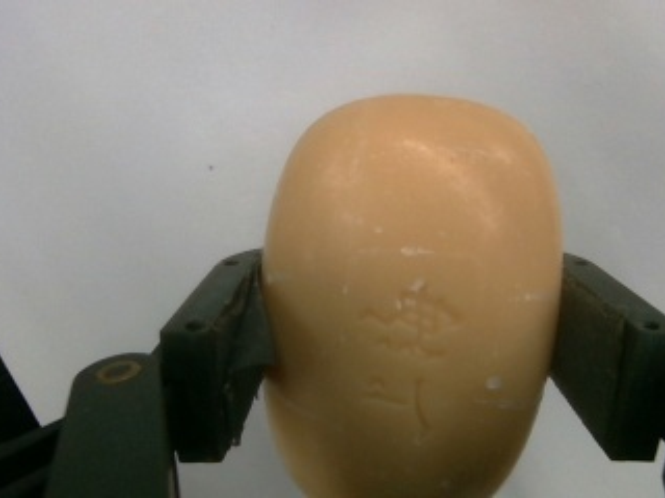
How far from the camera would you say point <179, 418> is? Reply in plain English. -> Looking through the camera, point <179, 418> is about 0.070 m away.
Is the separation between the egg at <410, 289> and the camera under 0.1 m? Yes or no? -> Yes.
